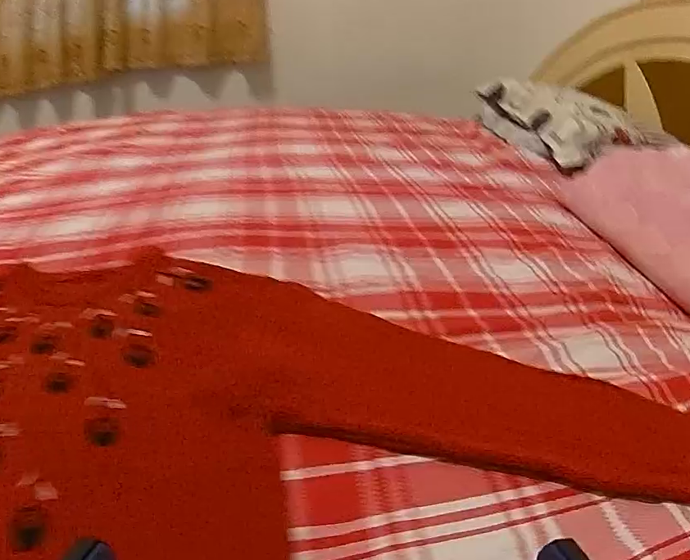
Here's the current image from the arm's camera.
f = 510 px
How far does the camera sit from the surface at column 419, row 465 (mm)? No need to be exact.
254 mm

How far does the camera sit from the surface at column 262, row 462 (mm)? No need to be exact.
249 mm

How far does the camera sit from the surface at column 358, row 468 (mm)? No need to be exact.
250 mm

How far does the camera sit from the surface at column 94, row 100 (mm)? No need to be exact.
1923 mm

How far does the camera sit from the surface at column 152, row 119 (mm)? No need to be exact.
1195 mm

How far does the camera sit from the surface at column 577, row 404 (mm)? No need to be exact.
302 mm

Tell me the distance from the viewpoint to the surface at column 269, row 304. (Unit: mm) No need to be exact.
405 mm

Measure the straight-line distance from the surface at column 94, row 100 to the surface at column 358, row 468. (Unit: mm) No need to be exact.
2198 mm

